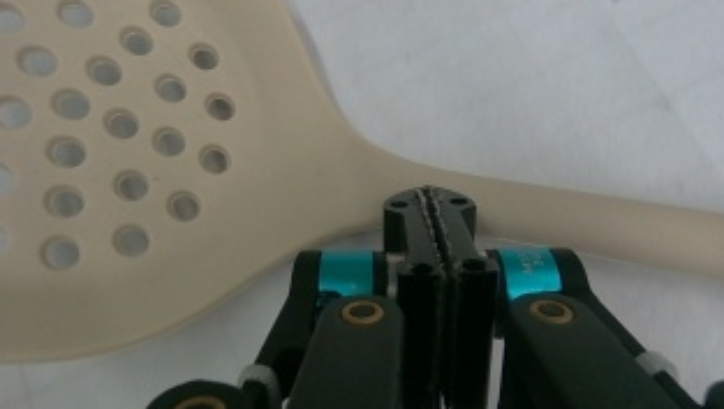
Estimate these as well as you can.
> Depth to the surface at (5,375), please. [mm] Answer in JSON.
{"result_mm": 113}
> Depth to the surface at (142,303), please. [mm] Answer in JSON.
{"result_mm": 100}
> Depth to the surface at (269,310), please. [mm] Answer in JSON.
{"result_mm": 99}
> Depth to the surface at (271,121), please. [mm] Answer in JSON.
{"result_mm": 117}
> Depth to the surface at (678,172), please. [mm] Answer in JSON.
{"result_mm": 115}
